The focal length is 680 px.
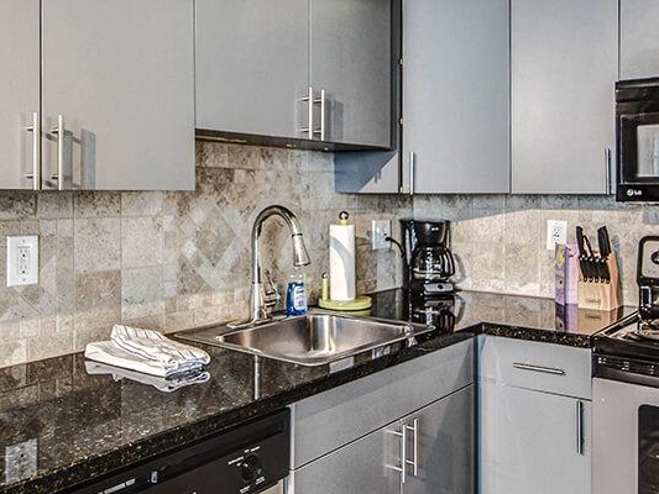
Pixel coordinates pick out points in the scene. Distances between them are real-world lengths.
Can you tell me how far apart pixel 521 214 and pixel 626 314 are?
58 centimetres

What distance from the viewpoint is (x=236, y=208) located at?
2.31 metres

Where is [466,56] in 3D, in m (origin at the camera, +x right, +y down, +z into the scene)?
(0.53, -0.75, 2.62)

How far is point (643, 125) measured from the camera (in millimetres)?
2342

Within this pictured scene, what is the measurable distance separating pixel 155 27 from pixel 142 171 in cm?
35

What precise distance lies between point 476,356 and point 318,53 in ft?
3.81

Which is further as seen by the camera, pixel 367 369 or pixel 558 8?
pixel 558 8

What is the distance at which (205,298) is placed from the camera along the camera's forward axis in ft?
7.27

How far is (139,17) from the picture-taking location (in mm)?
1570

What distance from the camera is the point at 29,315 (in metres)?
1.73

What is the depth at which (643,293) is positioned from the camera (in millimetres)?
2614

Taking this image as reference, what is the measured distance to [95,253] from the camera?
1867 millimetres

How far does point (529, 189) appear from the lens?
262cm

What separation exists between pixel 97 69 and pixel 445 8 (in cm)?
158

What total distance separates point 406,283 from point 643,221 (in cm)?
100

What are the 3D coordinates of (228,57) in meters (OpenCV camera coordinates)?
(-0.28, -0.53, 1.83)

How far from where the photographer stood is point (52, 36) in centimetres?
140

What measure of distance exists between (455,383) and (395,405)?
1.23ft

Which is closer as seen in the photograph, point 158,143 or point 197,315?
point 158,143

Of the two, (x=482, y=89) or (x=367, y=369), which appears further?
(x=482, y=89)

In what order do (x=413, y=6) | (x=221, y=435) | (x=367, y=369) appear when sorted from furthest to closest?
(x=413, y=6) > (x=367, y=369) > (x=221, y=435)

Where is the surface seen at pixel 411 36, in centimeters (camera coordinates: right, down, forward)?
(32, -83, 260)

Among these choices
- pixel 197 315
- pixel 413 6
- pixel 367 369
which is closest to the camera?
pixel 367 369
